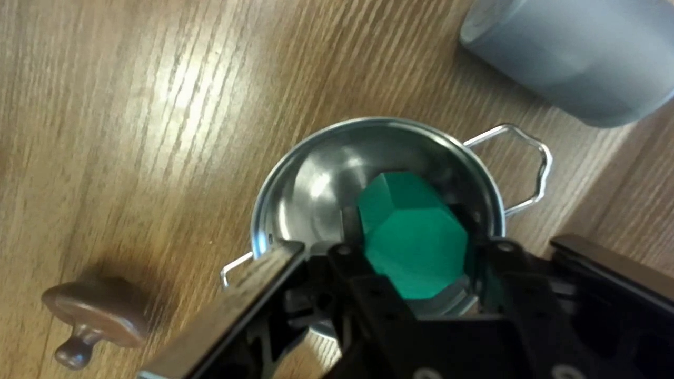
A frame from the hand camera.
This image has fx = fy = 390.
The camera is separated from point (573, 291) by 11.5cm.
The camera is separated from point (299, 136) by 16.8cm.
The camera is separated from the shiny metal bowl @ (311, 195) by 17.2cm.
